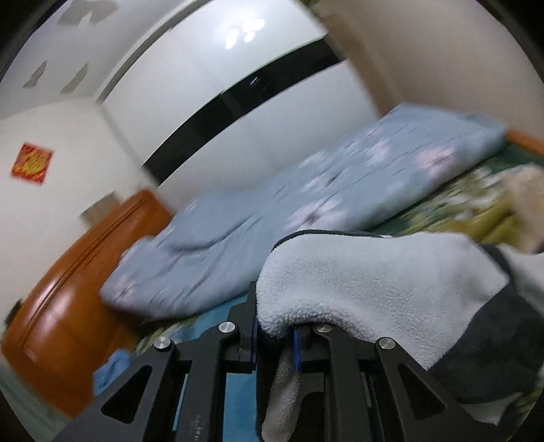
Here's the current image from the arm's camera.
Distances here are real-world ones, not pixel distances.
the spot at (233, 262) / the spot at (130, 299) distance = 54.7 centimetres
farther-by the spot at (297, 62) vs the spot at (396, 183) = 72.0 centimetres
distant one of the spot at (429, 201), the spot at (233, 262) = the spot at (233, 262)
measured depth of the spot at (352, 212) = 54.8 centimetres
distance from camera to the spot at (222, 112) = 146.1 centimetres
